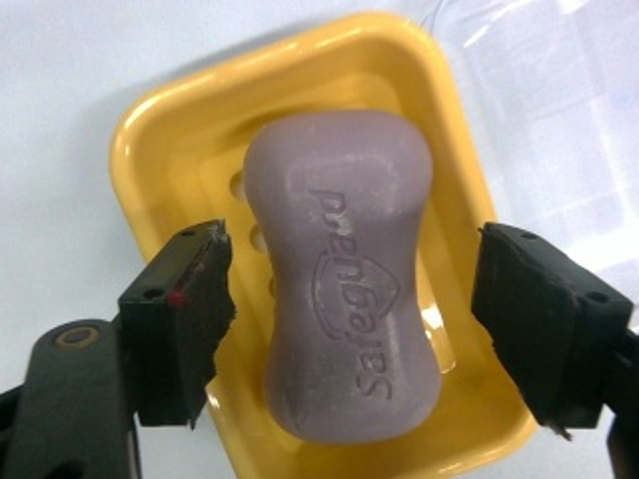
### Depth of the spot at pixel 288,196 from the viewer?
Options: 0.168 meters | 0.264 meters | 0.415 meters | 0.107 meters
0.107 meters

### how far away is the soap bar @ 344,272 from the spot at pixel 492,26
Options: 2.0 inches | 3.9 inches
3.9 inches

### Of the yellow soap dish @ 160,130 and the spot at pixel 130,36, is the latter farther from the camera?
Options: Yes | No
Yes

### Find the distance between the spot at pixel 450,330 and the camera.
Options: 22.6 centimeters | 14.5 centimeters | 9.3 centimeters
14.5 centimeters

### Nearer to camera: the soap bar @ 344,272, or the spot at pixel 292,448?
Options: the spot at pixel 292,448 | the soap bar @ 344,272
the soap bar @ 344,272

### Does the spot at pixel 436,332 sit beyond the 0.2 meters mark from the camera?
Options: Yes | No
No

